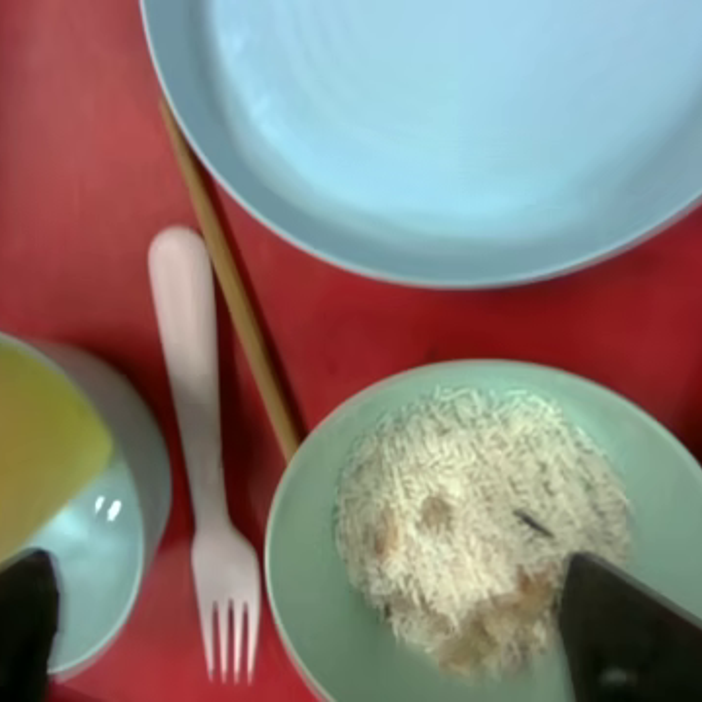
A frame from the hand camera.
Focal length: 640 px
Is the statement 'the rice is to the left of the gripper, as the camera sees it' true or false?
false
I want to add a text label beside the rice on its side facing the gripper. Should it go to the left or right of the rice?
left
